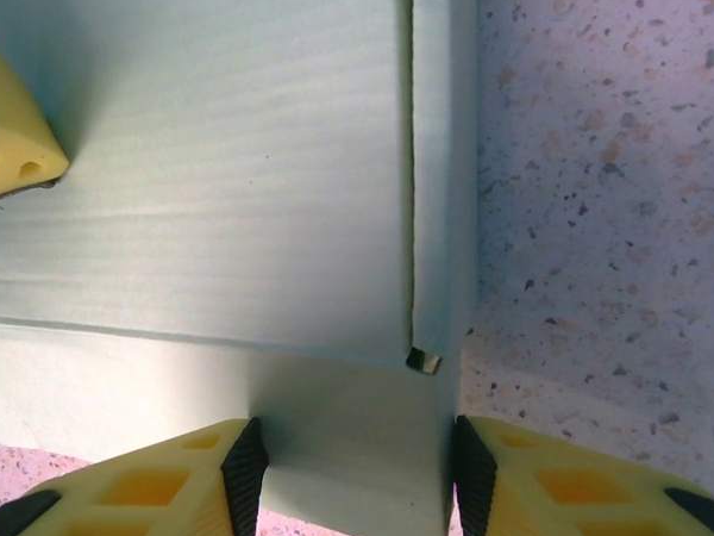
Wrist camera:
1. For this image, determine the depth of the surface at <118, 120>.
9.4 centimeters, roughly.
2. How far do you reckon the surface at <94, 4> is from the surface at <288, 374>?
I get 8.3 centimeters.
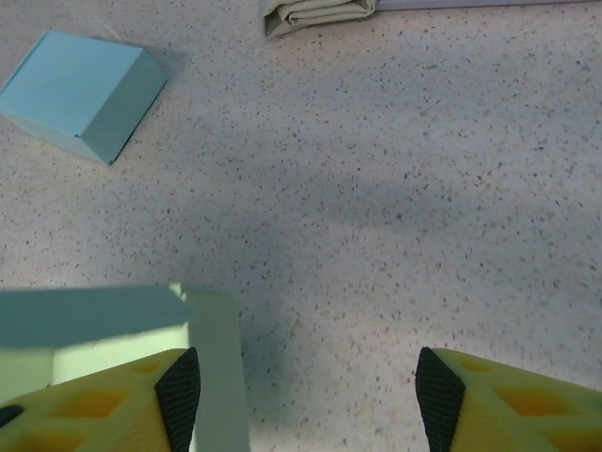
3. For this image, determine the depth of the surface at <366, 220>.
25.9 centimeters, roughly.
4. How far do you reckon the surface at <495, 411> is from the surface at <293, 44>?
I get 34.6 centimeters.
